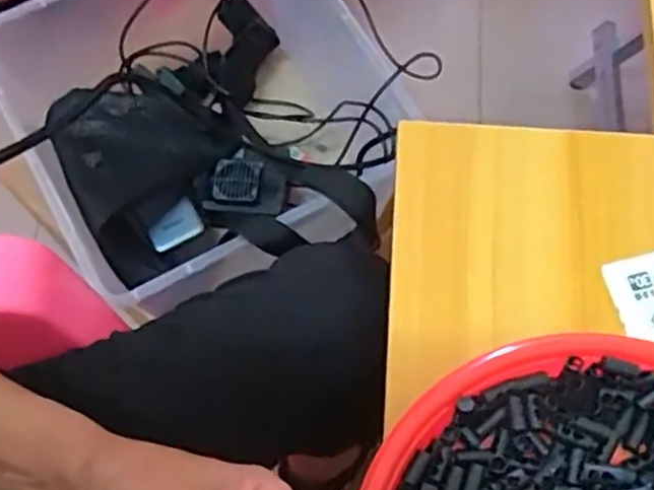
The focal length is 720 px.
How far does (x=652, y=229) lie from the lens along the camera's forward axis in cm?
42.1

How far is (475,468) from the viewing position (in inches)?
13.67

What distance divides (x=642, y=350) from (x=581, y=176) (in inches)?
4.62

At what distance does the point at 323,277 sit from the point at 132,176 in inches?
11.70

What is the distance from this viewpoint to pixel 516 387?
366mm

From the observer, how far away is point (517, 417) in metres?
0.359

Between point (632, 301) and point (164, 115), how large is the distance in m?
0.453

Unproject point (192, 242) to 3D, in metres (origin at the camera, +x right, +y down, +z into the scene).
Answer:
(-0.125, 0.001, 0.671)

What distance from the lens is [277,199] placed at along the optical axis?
68.9cm

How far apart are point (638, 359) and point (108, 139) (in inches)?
20.06

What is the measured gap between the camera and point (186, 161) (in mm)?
686

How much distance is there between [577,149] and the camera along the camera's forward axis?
43.9 centimetres

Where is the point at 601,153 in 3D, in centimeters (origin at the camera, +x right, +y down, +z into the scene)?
(16.4, -5.2, 43.8)

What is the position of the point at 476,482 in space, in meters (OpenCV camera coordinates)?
(0.074, 0.119, 0.345)

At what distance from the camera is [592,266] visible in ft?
1.359

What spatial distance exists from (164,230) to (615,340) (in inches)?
16.64

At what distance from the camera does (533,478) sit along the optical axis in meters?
0.348

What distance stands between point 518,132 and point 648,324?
0.135 metres
